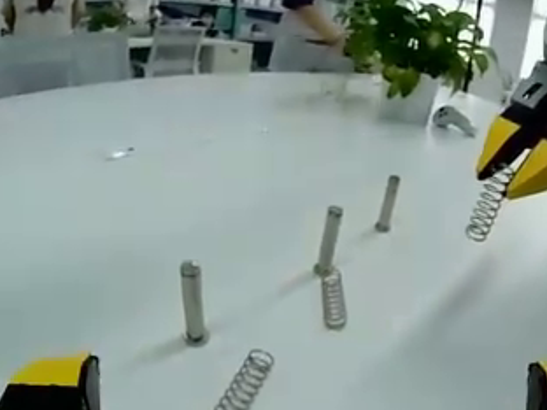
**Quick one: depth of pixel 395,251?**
Maybe 33.1 centimetres.

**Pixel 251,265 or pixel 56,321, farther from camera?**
It's pixel 251,265.

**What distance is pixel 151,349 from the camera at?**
It's 21.1 centimetres away.

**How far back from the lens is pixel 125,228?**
That's 32.8 centimetres.

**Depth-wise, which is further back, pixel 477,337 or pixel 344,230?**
Pixel 344,230 lies farther out.

